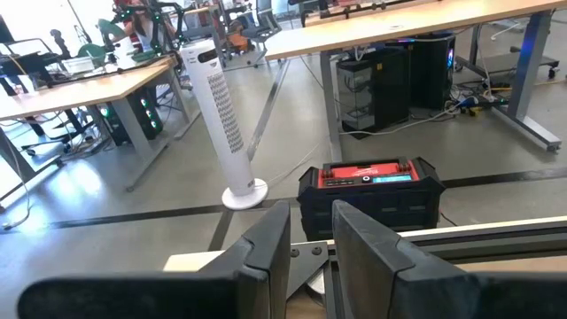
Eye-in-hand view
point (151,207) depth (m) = 1.94
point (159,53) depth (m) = 2.62
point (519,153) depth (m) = 1.65
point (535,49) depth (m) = 1.65
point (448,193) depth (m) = 1.50
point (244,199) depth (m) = 1.76
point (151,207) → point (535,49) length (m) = 2.57
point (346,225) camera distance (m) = 0.08
